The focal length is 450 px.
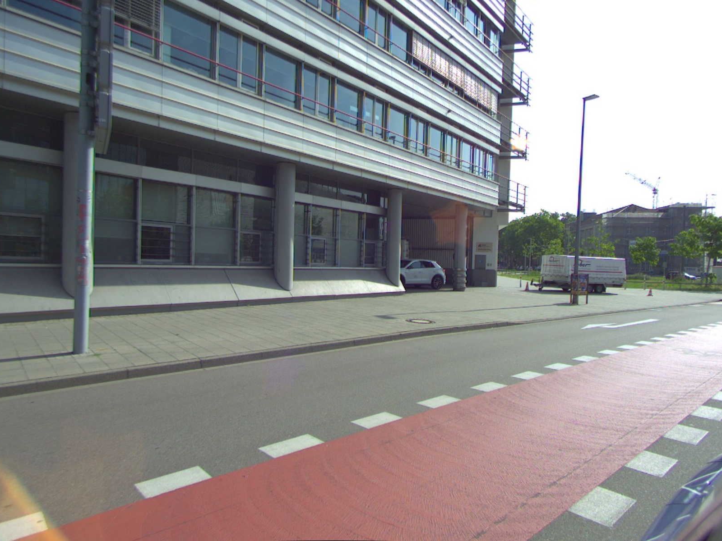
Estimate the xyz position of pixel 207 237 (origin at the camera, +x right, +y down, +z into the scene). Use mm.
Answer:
(-4476, -919, 12808)

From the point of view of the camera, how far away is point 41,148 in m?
9.32

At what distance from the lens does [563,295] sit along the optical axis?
75.1 feet

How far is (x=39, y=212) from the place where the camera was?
9515 mm

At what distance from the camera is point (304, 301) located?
14191 mm

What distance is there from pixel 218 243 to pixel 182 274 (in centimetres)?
167

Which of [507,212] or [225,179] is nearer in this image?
[225,179]

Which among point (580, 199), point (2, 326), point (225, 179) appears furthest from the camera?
point (580, 199)

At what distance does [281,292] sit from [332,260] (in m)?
3.51

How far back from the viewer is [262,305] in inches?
493

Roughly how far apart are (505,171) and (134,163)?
23.6 m

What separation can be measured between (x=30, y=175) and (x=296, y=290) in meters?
7.57

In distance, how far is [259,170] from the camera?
14.1 m

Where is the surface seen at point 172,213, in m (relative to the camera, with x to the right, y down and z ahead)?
(-5.23, -1.51, 12.13)

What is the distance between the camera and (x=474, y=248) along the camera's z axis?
2918 centimetres

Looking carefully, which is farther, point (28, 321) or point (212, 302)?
point (212, 302)

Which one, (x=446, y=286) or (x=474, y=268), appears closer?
(x=446, y=286)

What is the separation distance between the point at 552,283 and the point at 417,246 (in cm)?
836

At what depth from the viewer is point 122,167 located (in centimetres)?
1064

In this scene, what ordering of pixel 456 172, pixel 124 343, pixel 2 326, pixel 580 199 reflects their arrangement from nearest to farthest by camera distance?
pixel 124 343, pixel 2 326, pixel 580 199, pixel 456 172

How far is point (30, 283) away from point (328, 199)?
31.5 feet

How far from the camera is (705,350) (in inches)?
342

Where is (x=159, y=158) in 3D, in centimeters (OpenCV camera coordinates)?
(-534, -285, 1154)
